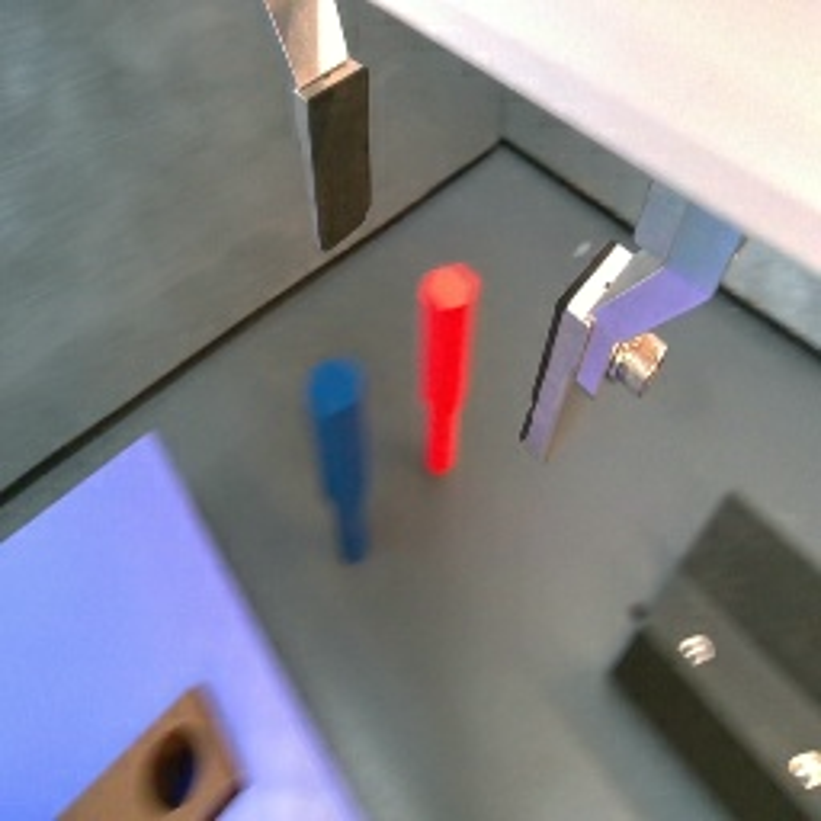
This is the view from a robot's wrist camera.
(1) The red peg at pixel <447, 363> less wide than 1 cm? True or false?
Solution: False.
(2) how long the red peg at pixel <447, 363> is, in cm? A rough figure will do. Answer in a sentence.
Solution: The actual length of the red peg at pixel <447, 363> is close to 10 cm.
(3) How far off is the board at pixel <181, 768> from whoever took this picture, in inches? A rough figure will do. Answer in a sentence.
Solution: The z-distance from the camera to the board at pixel <181, 768> is 7 in.
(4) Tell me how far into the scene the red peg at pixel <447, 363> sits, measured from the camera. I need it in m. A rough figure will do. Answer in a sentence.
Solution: The z-distance from the camera to the red peg at pixel <447, 363> is 0.23 m.
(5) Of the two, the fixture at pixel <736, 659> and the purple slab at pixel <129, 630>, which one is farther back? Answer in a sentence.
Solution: Comparing the fixture at pixel <736, 659> with the purple slab at pixel <129, 630>, the object at greater depth is the fixture.
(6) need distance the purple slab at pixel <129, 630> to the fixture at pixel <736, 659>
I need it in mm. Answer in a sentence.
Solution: The vector from the purple slab at pixel <129, 630> to the fixture at pixel <736, 659> has a length of 269 mm.
